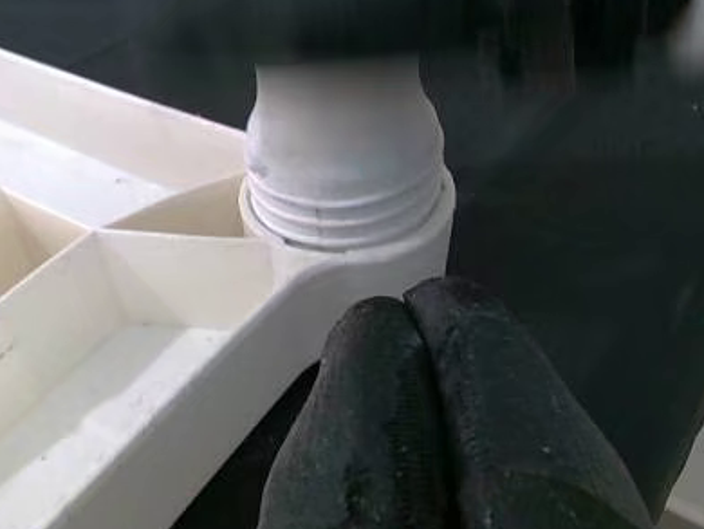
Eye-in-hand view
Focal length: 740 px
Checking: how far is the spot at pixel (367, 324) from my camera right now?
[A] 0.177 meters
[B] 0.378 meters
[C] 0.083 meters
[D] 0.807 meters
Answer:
C
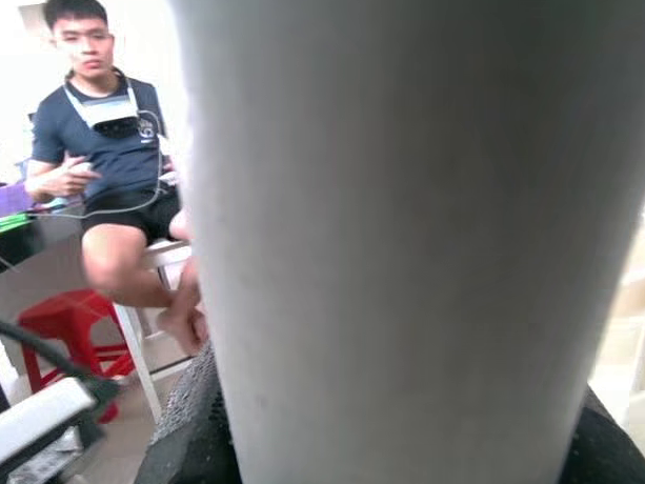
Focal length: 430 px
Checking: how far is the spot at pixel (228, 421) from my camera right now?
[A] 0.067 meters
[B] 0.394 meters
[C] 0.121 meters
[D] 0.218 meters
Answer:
A
